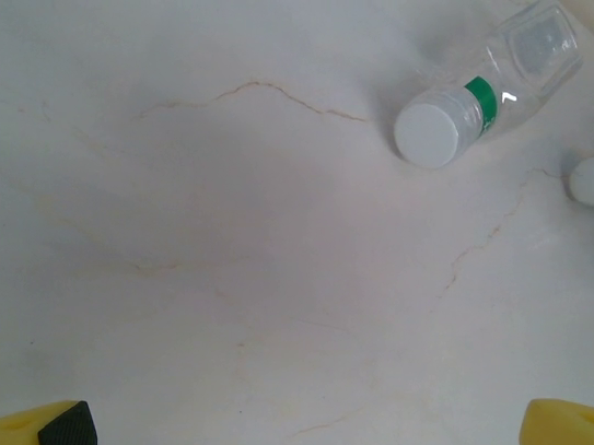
If the white cap seen at [438, 125] and the small bottle seen at [528, 57] swapped places, which one would move leftward in the picture, the white cap seen at [438, 125] or the small bottle seen at [528, 57]?
Answer: The small bottle
Loading items starting from the right side of the image, is the white cap seen at [438, 125] loaded before or after the small bottle seen at [528, 57]?
Answer: After
Reading the picture downward from its upper edge, which comes last, the white cap seen at [438, 125] or the small bottle seen at [528, 57]?
Answer: The white cap
